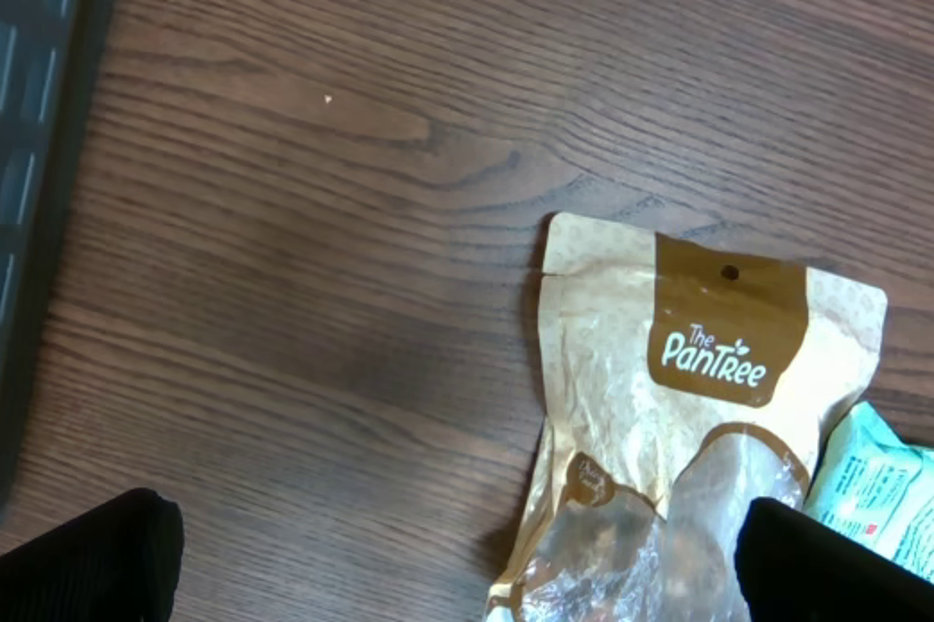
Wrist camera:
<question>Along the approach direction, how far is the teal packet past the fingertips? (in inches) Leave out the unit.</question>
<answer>4.4</answer>
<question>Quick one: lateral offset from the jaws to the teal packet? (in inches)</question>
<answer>right: 7.7</answer>
